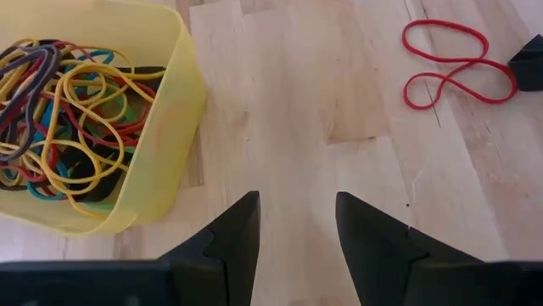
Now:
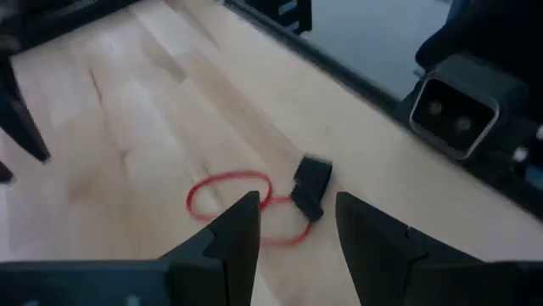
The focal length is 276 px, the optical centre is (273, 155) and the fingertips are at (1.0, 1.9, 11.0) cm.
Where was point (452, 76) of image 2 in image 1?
out of view
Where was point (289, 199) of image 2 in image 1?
[502, 68]
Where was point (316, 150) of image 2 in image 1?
out of view
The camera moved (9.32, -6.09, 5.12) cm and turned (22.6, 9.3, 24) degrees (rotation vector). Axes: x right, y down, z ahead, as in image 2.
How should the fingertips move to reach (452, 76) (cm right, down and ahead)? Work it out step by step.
In image 1: out of view, so can't triangulate
Depth ≈ 14.8 cm
Right of the camera = (x - centre x) × depth / focal length = (452 - 273) × 14.8 / 276 = 9.6 cm
Down from the camera = (y - centre y) × depth / focal length = (76 - 155) × 14.8 / 276 = -4.2 cm
From the fingertips = (right, down, depth) - fingertips = (9.6, -4.2, 14.8) - (1.0, 1.9, 11.0) = (8.6, -6.1, 3.8) cm
Is that point where the fingertips would close? no
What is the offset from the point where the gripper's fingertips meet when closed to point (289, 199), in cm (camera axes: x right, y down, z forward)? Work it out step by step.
In image 1: (502, 68)
Lens distortion: small
Corrected for the turn = (502, 68) rotated by (-22.6, -9.3, -24) degrees = (396, 118)
Shift in x = 396 - 289 = 107 px
Pixels from centre = 396 - 273 = 123 px
Depth = (focal length × move right - pixels from centre × move ahead) / shift = (276 × 9.32 - 123 × 5.12) / 107 = (2572.32 - 629.76) / 107 = 1942.56 / 107 = 18.2 cm
Right of the camera = (x - centre x) × depth / focal length = (289 - 273) × 18.2 / 276 = 1.1 cm
Down from the camera = (y - centre y) × depth / focal length = (199 - 155) × 18.2 / 276 = 2.9 cm
From the fingertips = (right, down, depth) - fingertips = (1.1, 2.9, 18.2) - (1.0, 1.9, 11.0) = (0.1, 1.0, 7.2) cm
Is that point where the fingertips would close? no
